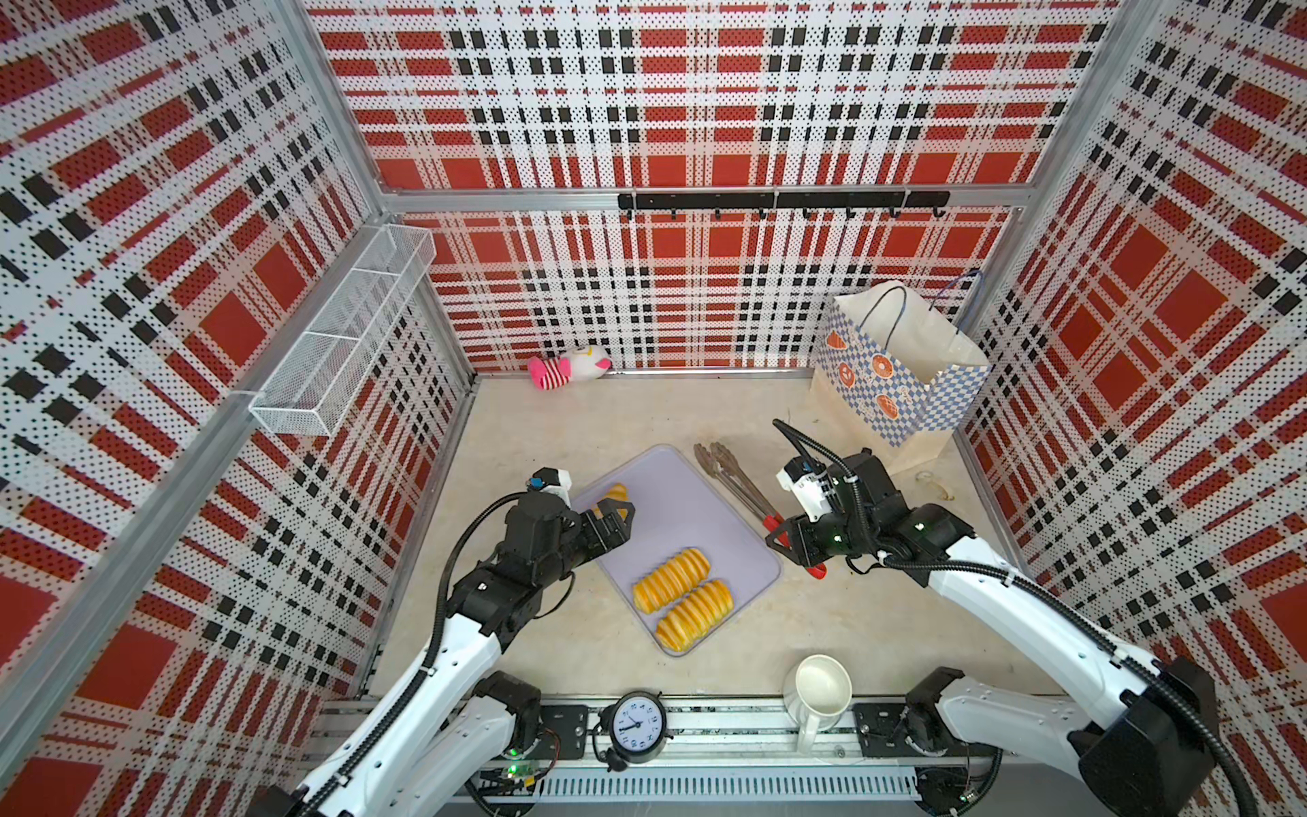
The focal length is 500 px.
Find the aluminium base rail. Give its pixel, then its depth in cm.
(880, 753), 72.5 cm
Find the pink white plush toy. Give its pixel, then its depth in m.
(546, 373), 1.151 m
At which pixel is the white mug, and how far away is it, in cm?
(818, 691), 78.6 cm
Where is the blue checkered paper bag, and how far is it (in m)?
(895, 363), 0.880 m
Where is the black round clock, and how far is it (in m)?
(632, 729), 0.728 m
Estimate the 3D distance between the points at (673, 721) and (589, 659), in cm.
16.7
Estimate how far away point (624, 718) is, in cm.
73.7
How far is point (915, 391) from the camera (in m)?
0.865
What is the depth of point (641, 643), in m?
0.835
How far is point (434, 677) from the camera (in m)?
0.475
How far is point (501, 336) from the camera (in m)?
1.190
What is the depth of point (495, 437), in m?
1.115
